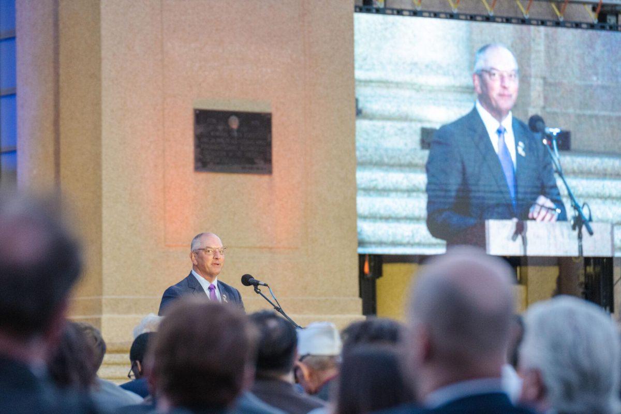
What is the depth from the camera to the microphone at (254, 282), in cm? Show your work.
Edges: (242, 283), (267, 283)
Actual span across the line of sight: about 16.9 cm
Apparent span = 267 - 242 = 25 px
Focal length: about 2000 px
Depth = focal length * actual span / apparent span = 2000 * 16.9 / 25 = 1352.0 cm
